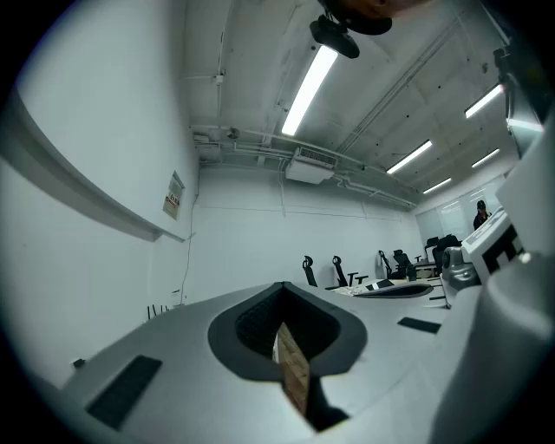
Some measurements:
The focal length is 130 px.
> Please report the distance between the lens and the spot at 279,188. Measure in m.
The picture puts the spot at 279,188 at a depth of 2.66 m.
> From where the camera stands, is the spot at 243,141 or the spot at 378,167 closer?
Of the spot at 378,167 and the spot at 243,141, the one nearer the lens is the spot at 243,141.
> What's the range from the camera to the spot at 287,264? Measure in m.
From the lens, the spot at 287,264 is about 2.23 m away.
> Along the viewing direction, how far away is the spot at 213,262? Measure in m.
The distance from the camera to the spot at 213,262 is 1.90 m.
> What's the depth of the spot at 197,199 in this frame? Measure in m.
The spot at 197,199 lies at roughly 2.11 m from the camera.
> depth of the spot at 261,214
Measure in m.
The estimated depth of the spot at 261,214 from the camera is 2.38 m.
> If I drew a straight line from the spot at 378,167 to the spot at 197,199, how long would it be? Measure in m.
The actual distance between the spot at 378,167 and the spot at 197,199 is close to 4.59 m.
